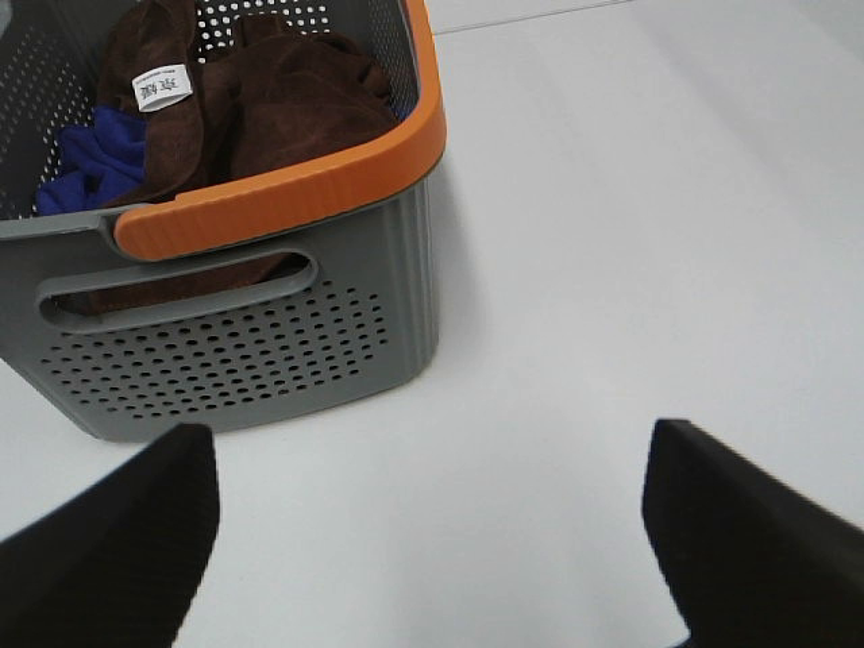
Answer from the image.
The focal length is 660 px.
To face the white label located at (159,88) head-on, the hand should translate 161 mm left and 44 mm up.
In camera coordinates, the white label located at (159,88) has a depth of 413 mm.
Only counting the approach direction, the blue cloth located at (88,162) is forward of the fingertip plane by 360 mm.
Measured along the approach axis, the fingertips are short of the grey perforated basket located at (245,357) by 213 mm.
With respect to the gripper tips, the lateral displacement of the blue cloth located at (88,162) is 226 mm left.
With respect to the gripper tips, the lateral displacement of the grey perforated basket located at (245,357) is 93 mm left.
